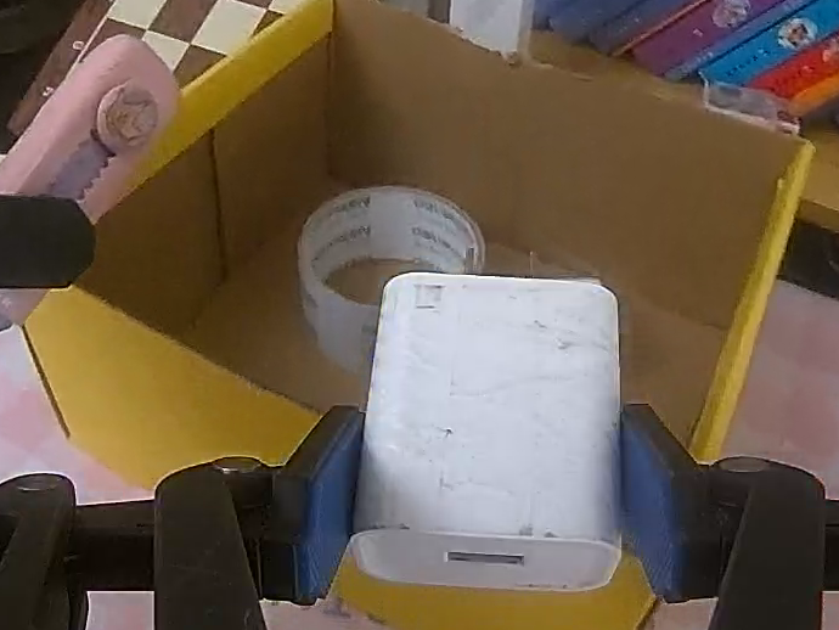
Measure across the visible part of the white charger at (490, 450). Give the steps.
True size ≈ 5.0 cm
Edges: (483, 589), (500, 276)
Size in pixels = √((500 − 483)² + (589 − 276)²) = 313 px
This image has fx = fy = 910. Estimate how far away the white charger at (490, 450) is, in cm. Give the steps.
Depth = focal length × true size ÷ size in pixels = 910 × 5.0 ÷ 313 = 14.5 cm
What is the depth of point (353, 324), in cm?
37.2
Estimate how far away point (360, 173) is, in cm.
48.0
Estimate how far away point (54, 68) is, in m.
0.45
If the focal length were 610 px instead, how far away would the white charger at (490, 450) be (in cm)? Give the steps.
Depth = focal length × true size ÷ size in pixels = 610 × 5.0 ÷ 313 = 9.7 cm
